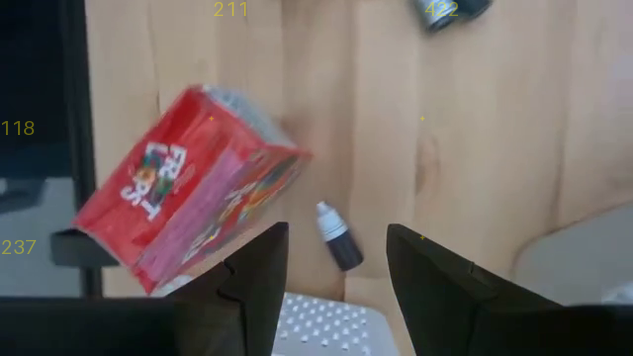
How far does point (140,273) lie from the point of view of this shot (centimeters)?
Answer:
About 12.1 cm
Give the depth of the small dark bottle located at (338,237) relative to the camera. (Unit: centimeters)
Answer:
About 21.3 cm
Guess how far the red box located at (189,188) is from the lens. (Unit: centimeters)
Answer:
About 11.4 cm
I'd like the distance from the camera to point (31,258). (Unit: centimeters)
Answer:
About 26.9 cm
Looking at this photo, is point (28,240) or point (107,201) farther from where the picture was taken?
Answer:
Point (28,240)
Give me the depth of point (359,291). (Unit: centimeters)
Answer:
About 23.0 cm
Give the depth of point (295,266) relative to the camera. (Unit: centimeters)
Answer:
About 23.4 cm
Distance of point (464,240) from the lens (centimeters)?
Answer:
About 21.7 cm
